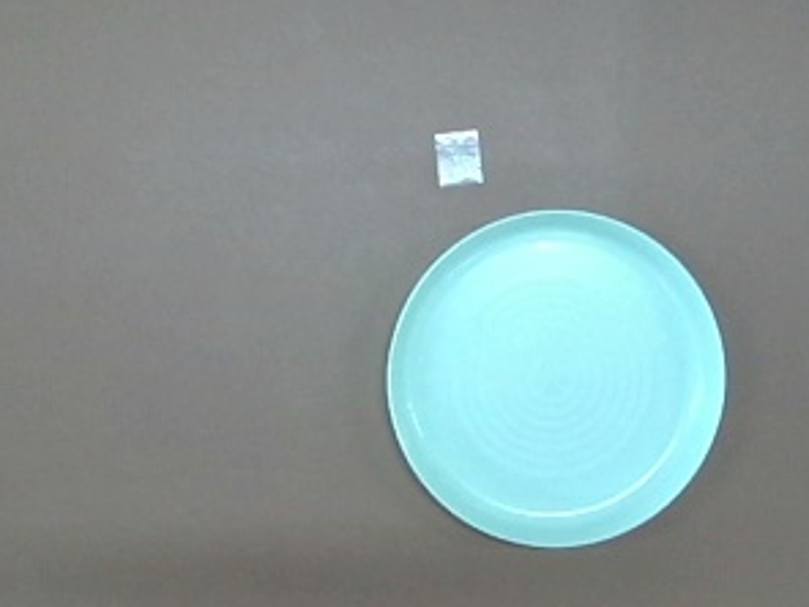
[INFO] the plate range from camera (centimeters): 59
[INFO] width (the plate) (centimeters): 19
